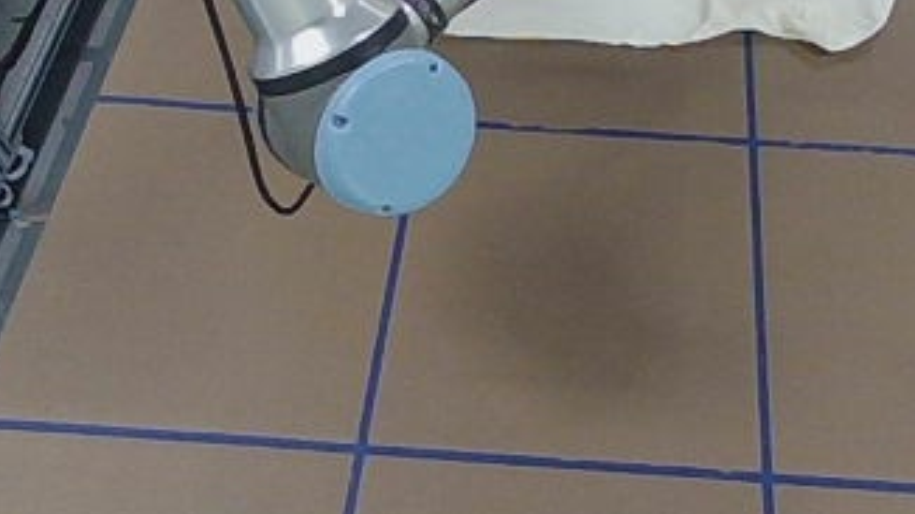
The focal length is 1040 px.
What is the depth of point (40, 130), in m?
2.263
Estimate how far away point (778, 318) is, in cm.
110.1
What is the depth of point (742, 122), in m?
1.255
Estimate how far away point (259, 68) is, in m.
0.695
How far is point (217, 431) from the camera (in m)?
1.030
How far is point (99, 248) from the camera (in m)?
1.148
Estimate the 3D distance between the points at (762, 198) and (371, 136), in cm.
62.1
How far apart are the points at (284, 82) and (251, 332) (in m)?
0.492
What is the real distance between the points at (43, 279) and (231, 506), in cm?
34.6
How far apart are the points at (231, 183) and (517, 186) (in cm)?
32.6
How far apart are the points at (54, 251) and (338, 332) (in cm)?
33.9
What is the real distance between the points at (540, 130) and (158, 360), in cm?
49.1
